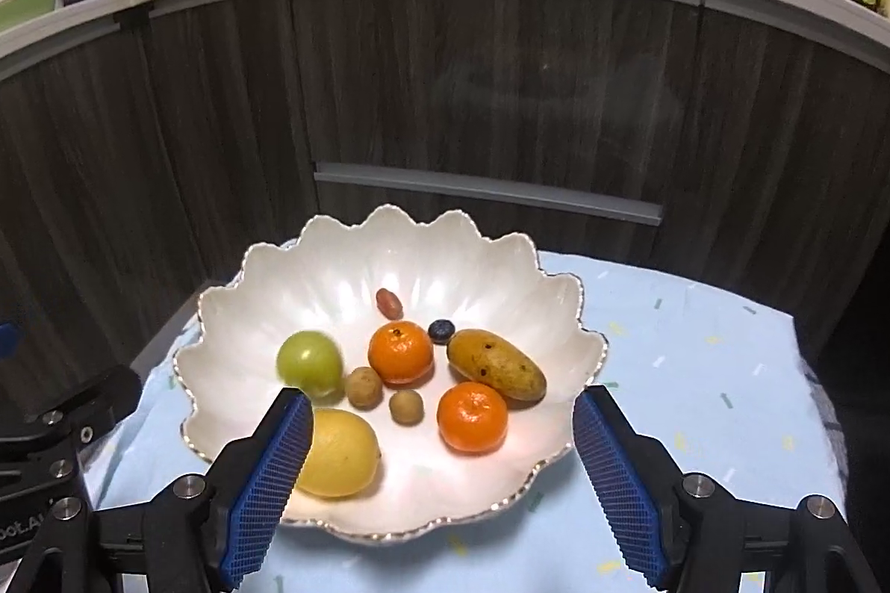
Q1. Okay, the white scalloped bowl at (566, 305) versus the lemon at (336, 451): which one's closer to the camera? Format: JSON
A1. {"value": "lemon"}

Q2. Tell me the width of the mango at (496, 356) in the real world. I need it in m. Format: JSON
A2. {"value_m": 0.032}

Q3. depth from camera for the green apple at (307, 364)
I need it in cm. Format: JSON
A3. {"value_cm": 29.6}

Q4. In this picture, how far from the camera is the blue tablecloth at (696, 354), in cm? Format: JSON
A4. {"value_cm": 34.7}

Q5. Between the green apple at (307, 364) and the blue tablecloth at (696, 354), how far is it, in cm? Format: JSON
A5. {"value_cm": 31.2}

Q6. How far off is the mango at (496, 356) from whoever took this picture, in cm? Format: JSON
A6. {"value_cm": 29.2}

